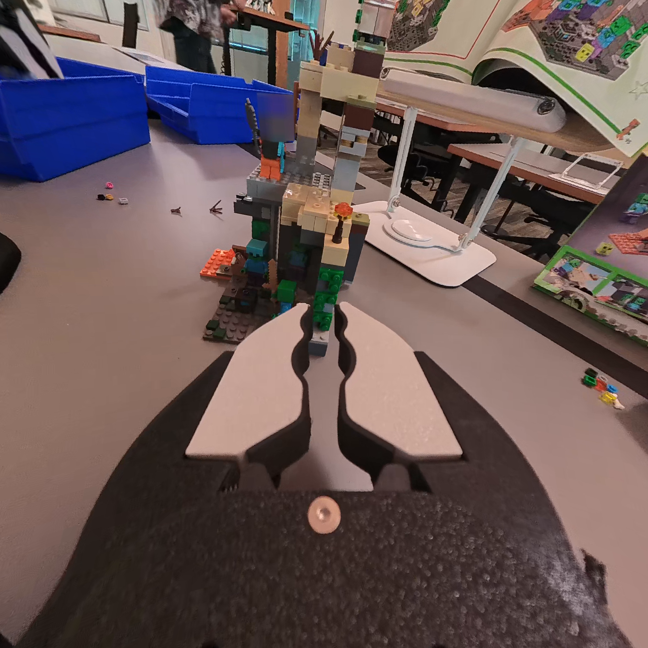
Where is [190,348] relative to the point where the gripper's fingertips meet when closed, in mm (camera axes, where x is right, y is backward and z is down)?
(-101, -61, 27)

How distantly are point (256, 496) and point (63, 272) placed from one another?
0.985ft

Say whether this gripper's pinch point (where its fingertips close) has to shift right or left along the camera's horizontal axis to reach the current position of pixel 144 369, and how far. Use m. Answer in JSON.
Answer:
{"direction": "left", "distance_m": 0.123}

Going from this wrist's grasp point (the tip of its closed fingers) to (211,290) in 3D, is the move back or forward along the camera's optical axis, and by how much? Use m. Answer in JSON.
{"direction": "forward", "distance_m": 0.113}

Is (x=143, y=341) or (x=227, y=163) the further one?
(x=227, y=163)

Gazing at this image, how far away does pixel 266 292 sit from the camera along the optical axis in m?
0.259

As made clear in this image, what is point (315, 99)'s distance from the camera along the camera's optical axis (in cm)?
19.7

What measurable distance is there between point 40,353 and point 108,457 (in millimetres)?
98

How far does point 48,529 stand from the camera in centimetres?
12.2

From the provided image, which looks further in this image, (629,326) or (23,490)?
(629,326)

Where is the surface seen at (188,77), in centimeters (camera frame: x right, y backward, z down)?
(-32.8, -65.9, -59.6)

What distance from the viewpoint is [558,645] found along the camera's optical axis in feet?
0.120

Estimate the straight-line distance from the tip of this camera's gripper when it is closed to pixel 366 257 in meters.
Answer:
0.225

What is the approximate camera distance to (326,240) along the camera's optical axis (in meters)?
0.176

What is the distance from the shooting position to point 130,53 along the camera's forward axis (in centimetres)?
116.8

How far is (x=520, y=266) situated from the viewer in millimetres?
402

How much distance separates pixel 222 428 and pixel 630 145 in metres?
0.331

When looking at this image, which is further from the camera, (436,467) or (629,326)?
(629,326)

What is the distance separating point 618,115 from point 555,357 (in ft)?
0.647

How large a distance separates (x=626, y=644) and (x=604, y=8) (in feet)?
1.143

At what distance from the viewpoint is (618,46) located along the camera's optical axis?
0.193m

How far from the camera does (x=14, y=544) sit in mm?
117

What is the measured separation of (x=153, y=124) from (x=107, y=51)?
942 millimetres

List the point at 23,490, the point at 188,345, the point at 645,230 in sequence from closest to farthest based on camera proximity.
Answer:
the point at 23,490 → the point at 188,345 → the point at 645,230

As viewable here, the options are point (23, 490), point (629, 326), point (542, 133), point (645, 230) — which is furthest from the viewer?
point (629, 326)

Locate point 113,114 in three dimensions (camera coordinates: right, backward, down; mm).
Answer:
(-338, -436, -335)

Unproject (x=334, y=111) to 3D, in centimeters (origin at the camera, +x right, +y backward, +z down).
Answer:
(0.8, -19.6, -15.3)
